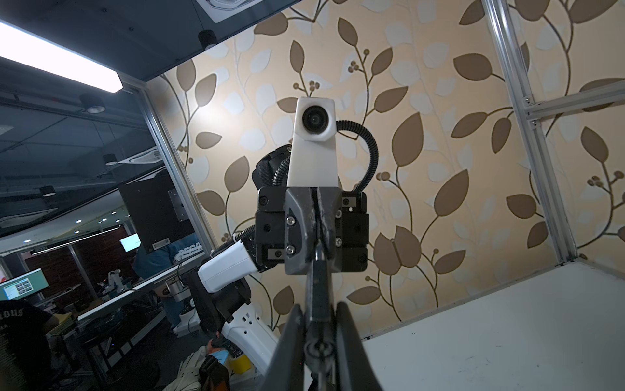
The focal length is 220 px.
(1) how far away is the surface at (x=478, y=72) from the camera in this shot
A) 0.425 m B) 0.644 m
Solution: B
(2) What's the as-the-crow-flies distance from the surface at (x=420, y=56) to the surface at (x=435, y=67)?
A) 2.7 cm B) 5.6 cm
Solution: B
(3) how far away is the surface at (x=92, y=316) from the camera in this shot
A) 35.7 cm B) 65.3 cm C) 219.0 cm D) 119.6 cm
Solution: B
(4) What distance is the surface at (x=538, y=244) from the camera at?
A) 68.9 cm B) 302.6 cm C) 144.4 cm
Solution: A
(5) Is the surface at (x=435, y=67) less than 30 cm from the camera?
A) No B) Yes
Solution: A
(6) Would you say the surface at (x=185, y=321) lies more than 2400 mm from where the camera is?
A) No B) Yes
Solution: A
